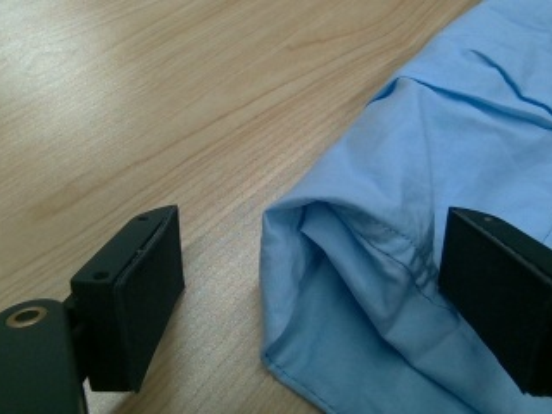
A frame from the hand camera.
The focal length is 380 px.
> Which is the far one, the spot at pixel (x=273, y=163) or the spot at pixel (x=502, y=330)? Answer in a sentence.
Ranking the spot at pixel (x=273, y=163) and the spot at pixel (x=502, y=330) by depth, the farther comes out as the spot at pixel (x=273, y=163).
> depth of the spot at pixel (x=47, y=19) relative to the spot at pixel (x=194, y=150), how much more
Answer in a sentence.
From the viewpoint, the spot at pixel (x=47, y=19) is farther than the spot at pixel (x=194, y=150) by approximately 1.1 inches.
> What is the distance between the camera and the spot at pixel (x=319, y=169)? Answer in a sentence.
The spot at pixel (x=319, y=169) appears at a camera distance of 3.3 inches.
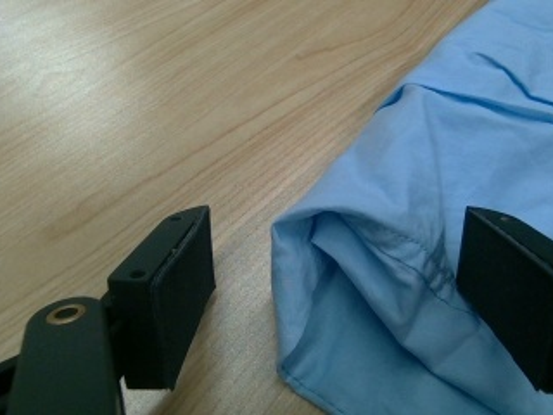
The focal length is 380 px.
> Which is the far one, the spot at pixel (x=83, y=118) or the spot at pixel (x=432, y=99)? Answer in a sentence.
Ranking the spot at pixel (x=83, y=118) and the spot at pixel (x=432, y=99) by depth, the farther comes out as the spot at pixel (x=83, y=118).
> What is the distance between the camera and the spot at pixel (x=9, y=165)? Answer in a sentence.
The spot at pixel (x=9, y=165) appears at a camera distance of 5.0 inches.
